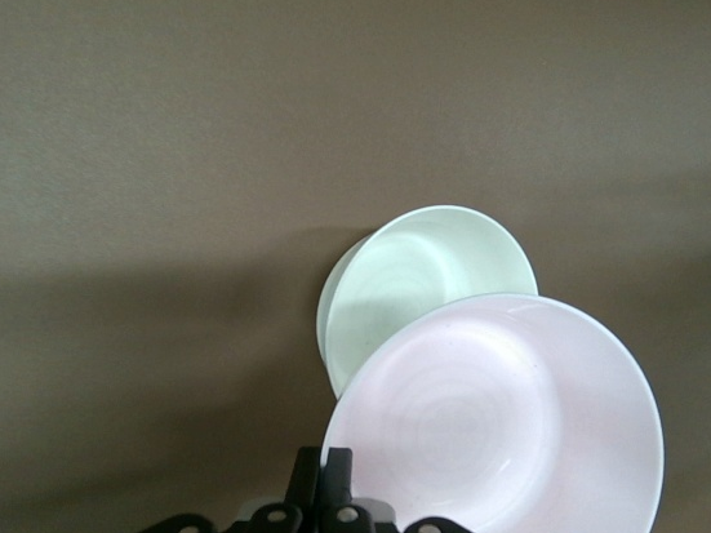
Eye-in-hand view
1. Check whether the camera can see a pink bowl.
Yes
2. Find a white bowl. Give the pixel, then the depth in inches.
<422, 283>, 11 in
